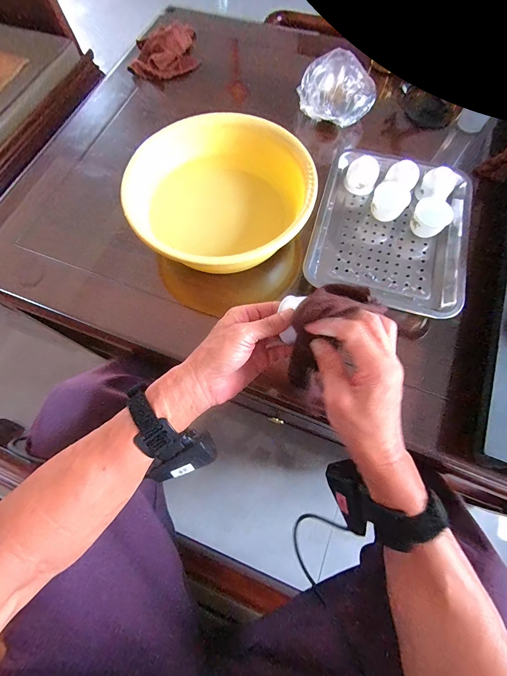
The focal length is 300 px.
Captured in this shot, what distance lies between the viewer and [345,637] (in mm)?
338

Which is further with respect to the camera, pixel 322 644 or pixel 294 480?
pixel 294 480

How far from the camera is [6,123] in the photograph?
0.83 m

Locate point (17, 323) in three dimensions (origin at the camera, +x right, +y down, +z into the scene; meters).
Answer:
(-1.022, -0.064, 1.318)

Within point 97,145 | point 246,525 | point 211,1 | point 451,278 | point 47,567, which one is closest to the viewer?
point 47,567

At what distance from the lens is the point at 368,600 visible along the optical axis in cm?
34.7

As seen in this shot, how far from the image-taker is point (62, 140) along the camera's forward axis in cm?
61.4

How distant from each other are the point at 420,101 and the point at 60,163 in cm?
74.6

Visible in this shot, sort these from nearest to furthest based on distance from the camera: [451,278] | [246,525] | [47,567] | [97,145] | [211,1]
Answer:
1. [47,567]
2. [451,278]
3. [97,145]
4. [246,525]
5. [211,1]

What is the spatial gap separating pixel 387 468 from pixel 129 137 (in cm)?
74.5

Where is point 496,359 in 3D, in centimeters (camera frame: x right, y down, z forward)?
(32.8, 2.9, 41.0)

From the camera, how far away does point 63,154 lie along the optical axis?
591mm

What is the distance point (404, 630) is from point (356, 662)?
0.342 feet

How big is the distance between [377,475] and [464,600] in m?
0.10

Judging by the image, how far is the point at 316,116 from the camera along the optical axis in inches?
23.90

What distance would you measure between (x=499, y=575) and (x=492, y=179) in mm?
631

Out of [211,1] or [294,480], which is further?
[211,1]

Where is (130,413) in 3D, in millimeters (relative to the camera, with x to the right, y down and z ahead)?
(-122, 75, 302)

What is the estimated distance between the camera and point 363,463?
0.28 m

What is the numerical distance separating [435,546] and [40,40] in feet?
4.74

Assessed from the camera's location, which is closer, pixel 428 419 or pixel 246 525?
pixel 428 419

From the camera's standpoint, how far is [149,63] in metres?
0.68

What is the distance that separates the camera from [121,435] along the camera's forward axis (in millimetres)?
291
